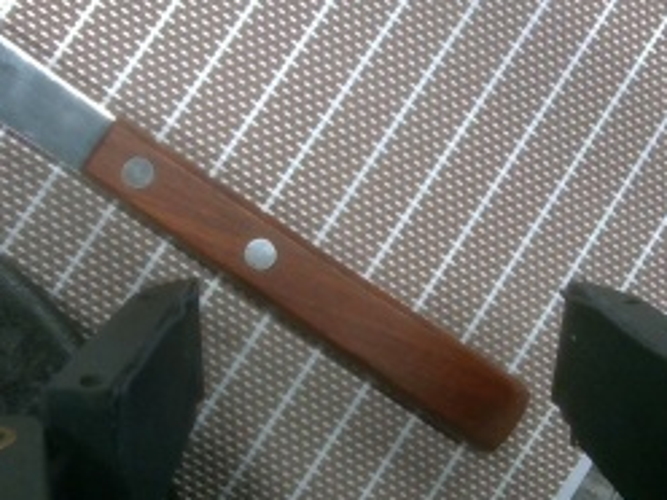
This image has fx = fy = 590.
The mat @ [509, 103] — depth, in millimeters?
Roughly 129 mm from the viewpoint.
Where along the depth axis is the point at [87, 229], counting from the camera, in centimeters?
About 11.7 cm.
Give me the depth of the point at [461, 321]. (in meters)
Depth: 0.127 m.
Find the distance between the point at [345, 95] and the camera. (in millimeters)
124 mm or so.
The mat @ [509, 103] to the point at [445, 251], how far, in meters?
About 0.035 m, straight-line.
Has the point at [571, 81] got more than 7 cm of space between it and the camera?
Yes
